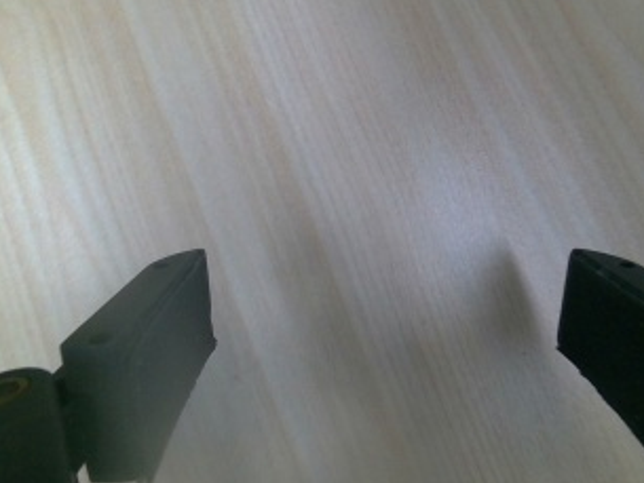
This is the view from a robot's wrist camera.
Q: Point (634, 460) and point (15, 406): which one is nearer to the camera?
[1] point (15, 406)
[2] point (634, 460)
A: [1]
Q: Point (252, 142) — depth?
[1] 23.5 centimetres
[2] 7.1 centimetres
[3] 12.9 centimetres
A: [3]
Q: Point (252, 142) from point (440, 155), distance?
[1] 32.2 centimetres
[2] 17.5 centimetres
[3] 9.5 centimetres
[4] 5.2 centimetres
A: [4]
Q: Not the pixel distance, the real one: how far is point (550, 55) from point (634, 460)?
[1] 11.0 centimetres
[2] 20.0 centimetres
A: [1]
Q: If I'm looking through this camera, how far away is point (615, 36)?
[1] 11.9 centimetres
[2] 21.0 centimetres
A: [1]
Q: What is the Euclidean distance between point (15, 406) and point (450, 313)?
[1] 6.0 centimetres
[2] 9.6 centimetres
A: [2]
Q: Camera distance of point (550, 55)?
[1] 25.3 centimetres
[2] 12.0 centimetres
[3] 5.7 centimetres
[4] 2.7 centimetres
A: [2]
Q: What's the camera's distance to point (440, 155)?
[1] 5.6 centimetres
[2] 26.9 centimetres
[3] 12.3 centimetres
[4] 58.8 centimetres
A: [3]
